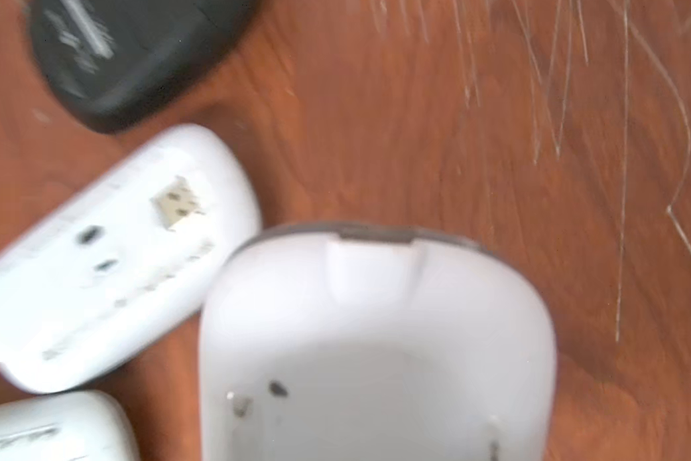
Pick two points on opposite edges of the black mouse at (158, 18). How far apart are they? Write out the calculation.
True size ≈ 7.8 cm
Edge pixels: (28, 18), (251, 18)
Size in the image = 251 − 28 = 223 px
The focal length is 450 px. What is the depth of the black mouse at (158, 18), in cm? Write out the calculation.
Depth = focal length × true size ÷ size in the image = 450 × 7.8 ÷ 223 = 15.7 cm
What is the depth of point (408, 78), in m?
0.16
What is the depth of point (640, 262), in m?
0.15
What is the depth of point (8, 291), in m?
0.16
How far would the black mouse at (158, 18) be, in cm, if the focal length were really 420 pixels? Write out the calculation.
Depth = focal length × true size ÷ size in the image = 420 × 7.8 ÷ 223 = 14.7 cm
